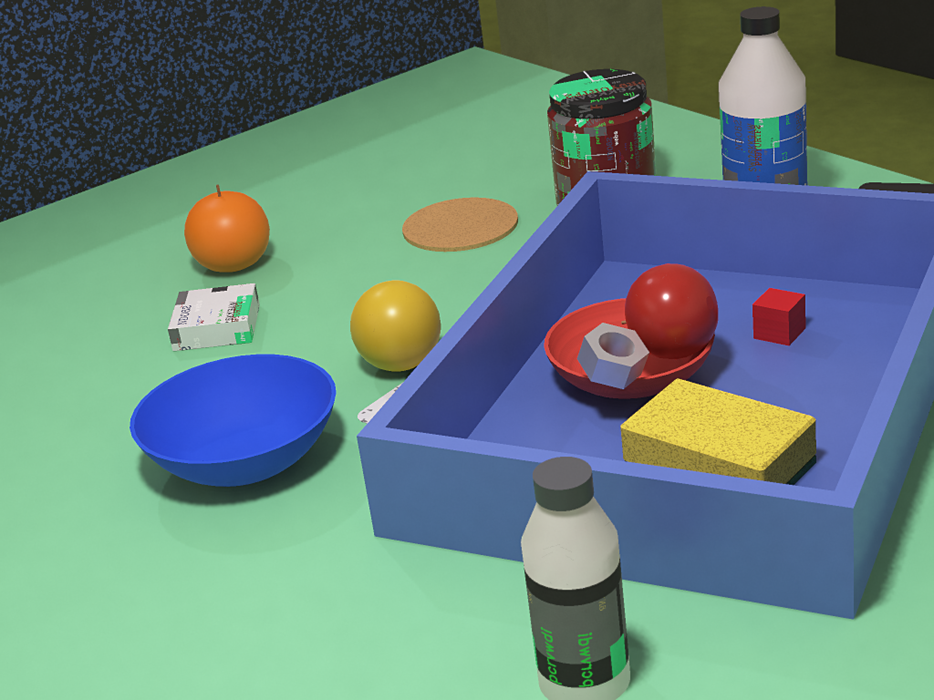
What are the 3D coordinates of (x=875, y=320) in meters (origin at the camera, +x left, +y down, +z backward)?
(-0.296, -0.021, -1.176)

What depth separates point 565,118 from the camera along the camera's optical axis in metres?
1.350

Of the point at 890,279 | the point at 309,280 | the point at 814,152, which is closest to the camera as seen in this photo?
the point at 890,279

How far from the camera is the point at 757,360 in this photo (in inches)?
45.11

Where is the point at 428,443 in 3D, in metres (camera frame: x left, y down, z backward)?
(0.023, 0.056, -0.966)

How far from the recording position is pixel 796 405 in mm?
1089

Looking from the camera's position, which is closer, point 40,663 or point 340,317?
point 40,663

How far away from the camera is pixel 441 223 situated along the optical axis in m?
1.411

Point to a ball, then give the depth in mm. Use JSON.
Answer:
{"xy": [395, 325], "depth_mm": 1157}

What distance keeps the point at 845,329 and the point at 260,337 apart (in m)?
0.447

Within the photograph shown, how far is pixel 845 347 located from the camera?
1.147 meters

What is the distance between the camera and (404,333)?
3.802ft

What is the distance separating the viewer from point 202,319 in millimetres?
1266

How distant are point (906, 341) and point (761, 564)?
193 mm

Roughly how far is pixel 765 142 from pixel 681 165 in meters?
0.206

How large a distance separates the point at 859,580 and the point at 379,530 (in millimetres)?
296

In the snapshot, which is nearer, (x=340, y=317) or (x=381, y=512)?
(x=381, y=512)

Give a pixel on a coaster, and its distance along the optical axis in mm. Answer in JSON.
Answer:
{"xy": [460, 224], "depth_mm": 1405}

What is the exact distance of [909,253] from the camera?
3.932ft
